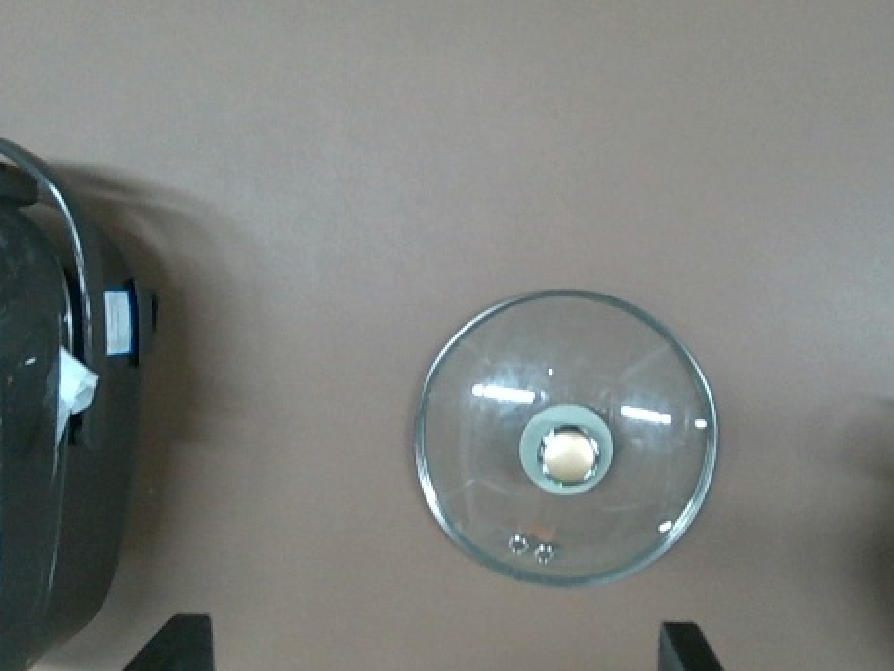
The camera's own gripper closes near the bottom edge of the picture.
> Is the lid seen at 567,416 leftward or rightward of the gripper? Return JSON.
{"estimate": "right"}
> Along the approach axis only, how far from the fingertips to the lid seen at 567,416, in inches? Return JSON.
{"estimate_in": 16.2}
